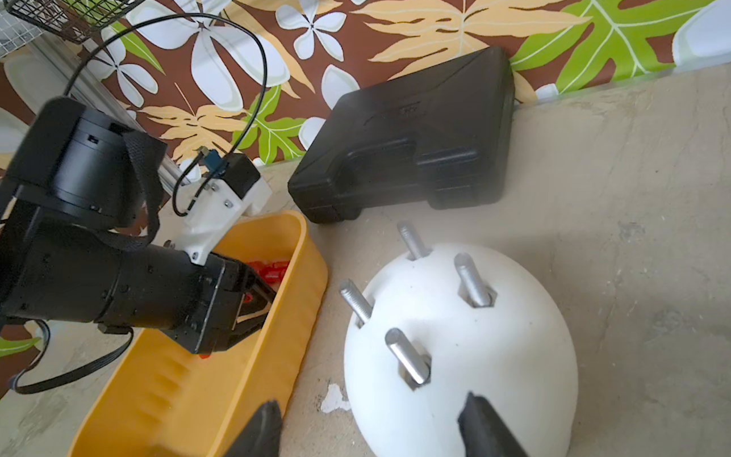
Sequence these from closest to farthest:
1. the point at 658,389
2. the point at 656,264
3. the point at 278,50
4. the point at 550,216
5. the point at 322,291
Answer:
the point at 658,389
the point at 656,264
the point at 550,216
the point at 322,291
the point at 278,50

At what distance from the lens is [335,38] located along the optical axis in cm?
48.7

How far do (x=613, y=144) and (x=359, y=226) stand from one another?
0.253 m

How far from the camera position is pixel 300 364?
0.340 m

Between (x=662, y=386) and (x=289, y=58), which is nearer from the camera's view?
(x=662, y=386)

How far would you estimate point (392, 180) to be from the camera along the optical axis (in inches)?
14.88

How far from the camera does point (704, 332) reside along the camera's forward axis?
0.714 feet

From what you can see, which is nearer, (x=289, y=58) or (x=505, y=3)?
(x=505, y=3)

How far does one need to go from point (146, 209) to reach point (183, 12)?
41.8 centimetres

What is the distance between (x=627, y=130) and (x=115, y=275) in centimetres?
42.0

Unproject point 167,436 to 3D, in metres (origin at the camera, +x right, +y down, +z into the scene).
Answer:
(-0.178, 0.173, 0.358)

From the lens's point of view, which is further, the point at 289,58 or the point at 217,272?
the point at 289,58

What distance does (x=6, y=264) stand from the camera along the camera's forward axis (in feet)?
0.707

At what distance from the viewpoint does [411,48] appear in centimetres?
46.4

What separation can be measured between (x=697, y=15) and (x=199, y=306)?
19.91 inches

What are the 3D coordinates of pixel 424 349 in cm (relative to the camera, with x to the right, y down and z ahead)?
(2.4, 4.6, 16.1)

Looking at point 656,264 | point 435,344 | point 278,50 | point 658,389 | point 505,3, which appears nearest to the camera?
point 435,344

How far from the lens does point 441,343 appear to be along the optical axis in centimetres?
16.0

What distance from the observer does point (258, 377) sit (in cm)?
27.7

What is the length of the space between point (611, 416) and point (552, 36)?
0.353 m

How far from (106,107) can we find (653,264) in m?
0.856

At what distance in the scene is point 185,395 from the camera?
380 millimetres

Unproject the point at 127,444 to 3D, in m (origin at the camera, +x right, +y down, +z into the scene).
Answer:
(-0.202, 0.170, 0.338)
